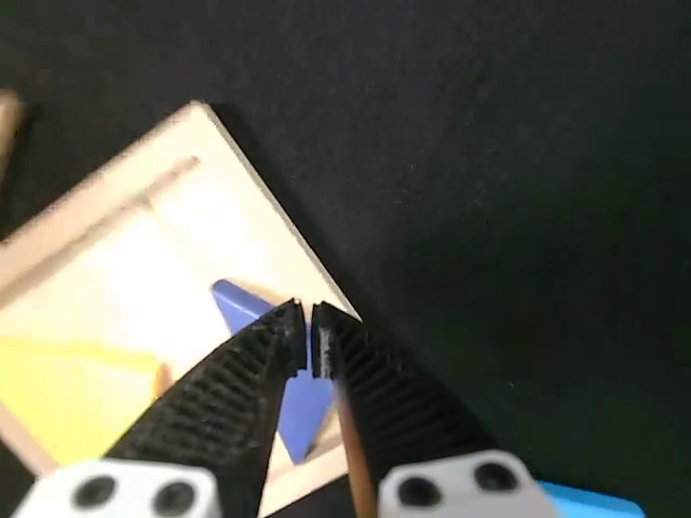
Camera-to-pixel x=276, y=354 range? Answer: 11.2 centimeters from the camera.
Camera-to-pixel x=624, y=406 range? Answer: 16.2 centimeters from the camera.
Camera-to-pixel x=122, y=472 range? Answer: 7.6 centimeters from the camera.
